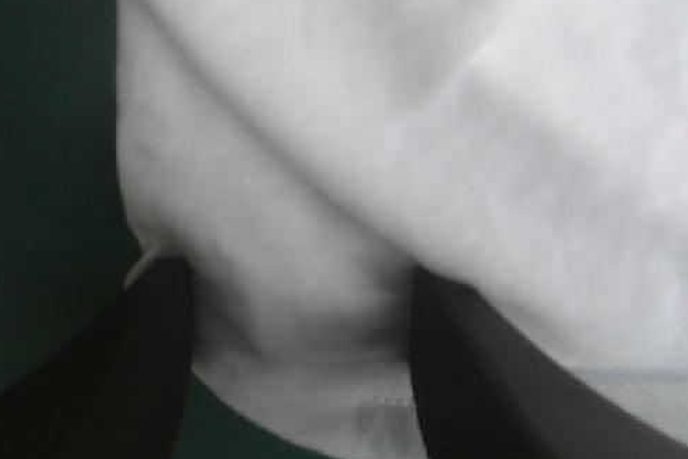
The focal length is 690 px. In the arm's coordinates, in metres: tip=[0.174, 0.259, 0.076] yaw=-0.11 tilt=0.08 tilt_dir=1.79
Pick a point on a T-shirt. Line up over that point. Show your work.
T-shirt: pixel (309, 385)
Where the gripper would land: (300, 310)
Error right in the picture ≈ 0.001 m
Error up in the picture ≈ -0.013 m
Picture right, in the arm's axes = (cos(yaw), sin(yaw)) = (cos(-0.11), sin(-0.11)) = (0.994, -0.110)
Picture up, in the arm's axes = (-sin(yaw), cos(yaw)) = (0.110, 0.994)
Move = error right × picture right + error up × picture up = 0.001 × (0.994, -0.110) + (-0.013) × (0.110, 0.994) = (0.000, -0.013) m
Goal = tip + move = (0.174, 0.259) + (0.000, -0.013) = (0.174, 0.246) m
Length of the move = √(0.000² + (-0.013)²) = 0.013 m
Lined up before moving (within 0.02 m)? 0.013 < 0.02, so yes
